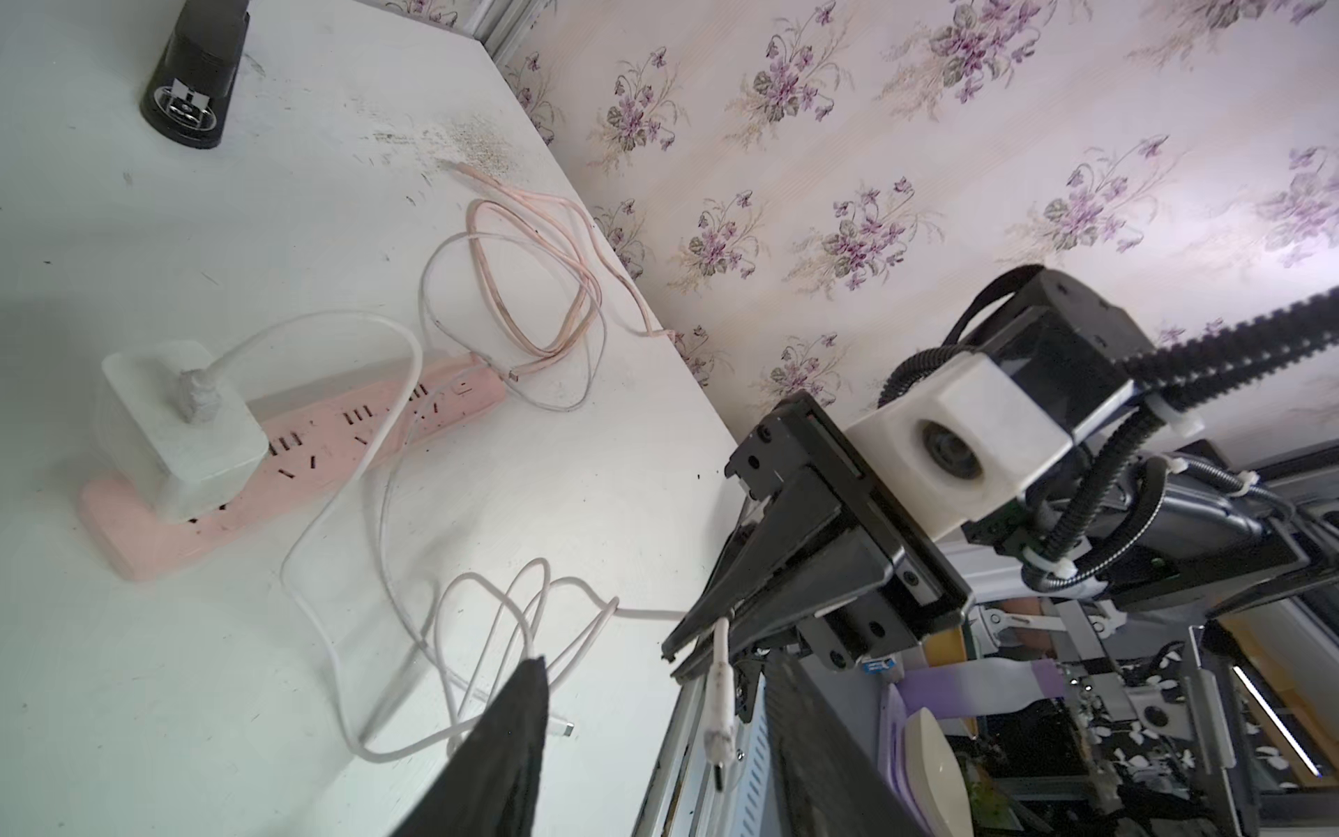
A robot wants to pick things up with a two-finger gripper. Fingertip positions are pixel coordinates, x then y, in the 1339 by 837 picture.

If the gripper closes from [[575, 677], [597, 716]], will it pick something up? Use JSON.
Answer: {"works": false, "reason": "misses"}

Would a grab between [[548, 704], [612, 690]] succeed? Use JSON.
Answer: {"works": false, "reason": "misses"}

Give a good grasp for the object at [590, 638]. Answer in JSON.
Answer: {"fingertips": [[577, 612], [596, 650]]}

